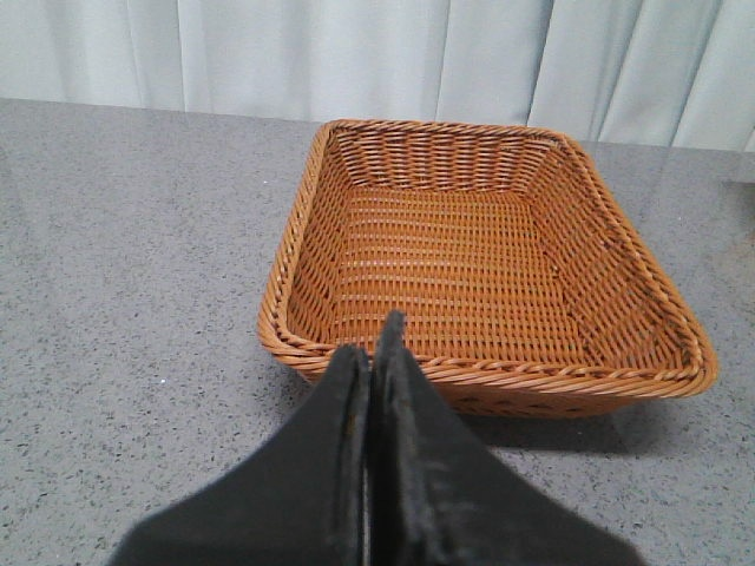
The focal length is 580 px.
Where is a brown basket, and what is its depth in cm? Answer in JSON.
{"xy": [486, 230], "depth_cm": 50.4}
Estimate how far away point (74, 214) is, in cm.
50.6
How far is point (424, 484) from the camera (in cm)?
6.8
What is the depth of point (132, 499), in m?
0.286
